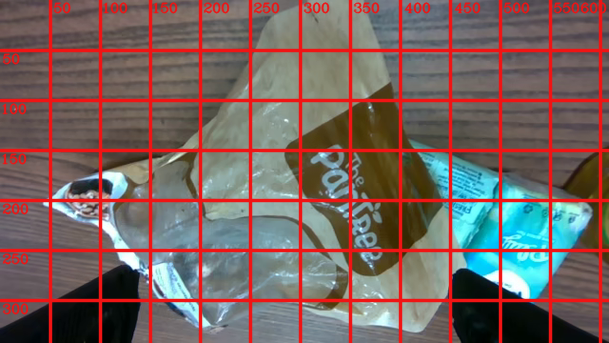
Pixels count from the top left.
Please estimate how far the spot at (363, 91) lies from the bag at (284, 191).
Around 0.051 meters.
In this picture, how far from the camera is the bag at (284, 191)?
Around 0.130 meters.
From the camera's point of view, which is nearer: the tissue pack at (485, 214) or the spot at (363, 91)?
The spot at (363, 91).
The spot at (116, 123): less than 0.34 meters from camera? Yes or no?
Yes.
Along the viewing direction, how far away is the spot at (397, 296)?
Around 0.144 meters.
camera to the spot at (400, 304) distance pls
Around 0.144 meters.
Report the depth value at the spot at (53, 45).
Around 0.176 meters.
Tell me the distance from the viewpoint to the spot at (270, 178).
Around 0.128 meters.
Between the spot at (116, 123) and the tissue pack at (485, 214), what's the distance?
Around 0.219 meters.
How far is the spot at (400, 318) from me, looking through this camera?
Around 0.147 meters.
